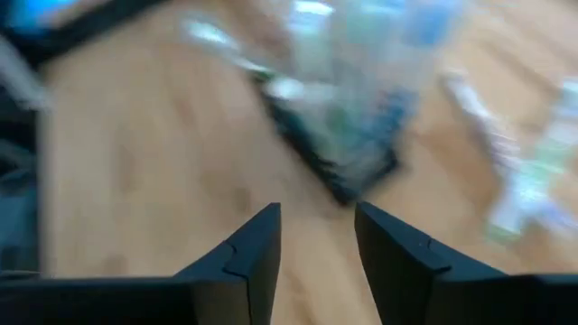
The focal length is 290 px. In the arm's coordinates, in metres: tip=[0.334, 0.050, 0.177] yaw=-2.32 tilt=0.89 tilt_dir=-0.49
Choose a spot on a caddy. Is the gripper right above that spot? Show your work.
Caddy: pixel (347, 149)
Where the gripper would land: (369, 274)
Gap right in the picture ~ 0.003 m
Gap up in the picture ~ 0.075 m
Picture right, in the arm's axes = (cos(yaw), sin(yaw)) = (cos(-2.32), sin(-2.32)) = (-0.681, -0.732)
Picture up, in the arm's axes = (-sin(yaw), cos(yaw)) = (0.732, -0.681)
Move = gap right * picture right + gap up * picture up = 0.003 * (-0.681, -0.732) + 0.075 * (0.732, -0.681) = (0.053, -0.053) m
Goal = tip + move = (0.334, 0.050) + (0.053, -0.053) = (0.387, -0.003) m
Length of the move = sqrt(0.053**2 + (-0.053)**2) = 0.075 m
Lined up (within 0.02 m)? 0.075 >= 0.02, so no
